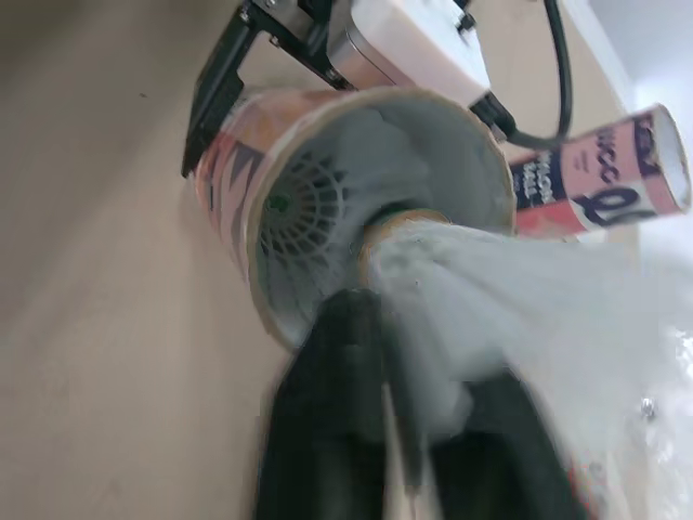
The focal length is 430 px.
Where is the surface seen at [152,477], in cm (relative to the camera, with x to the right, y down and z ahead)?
(-8.1, 9.0, 17.2)

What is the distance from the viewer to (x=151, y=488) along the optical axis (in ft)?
0.562

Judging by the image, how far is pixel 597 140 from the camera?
26.4 centimetres

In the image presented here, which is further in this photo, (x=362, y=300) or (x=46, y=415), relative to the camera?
(x=46, y=415)

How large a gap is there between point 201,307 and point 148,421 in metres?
0.053

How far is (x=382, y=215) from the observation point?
0.126m

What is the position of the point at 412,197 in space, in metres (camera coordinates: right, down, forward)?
(0.019, -0.018, 0.124)

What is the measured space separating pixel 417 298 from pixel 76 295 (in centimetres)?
15.2

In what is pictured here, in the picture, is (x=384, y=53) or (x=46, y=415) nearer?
(x=384, y=53)

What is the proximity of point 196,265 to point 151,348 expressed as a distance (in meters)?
0.042

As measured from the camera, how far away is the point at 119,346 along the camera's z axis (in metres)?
0.174

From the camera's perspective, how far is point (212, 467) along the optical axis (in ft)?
0.616

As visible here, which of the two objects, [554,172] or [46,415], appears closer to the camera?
[46,415]

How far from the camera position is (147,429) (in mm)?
174

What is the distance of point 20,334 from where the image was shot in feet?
0.506

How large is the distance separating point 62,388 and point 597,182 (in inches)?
11.67

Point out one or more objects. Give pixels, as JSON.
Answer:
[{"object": "ribbed white skirt", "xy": [520, 287]}, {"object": "white feathered shuttlecock", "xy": [509, 325]}]

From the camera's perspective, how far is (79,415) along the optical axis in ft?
0.528
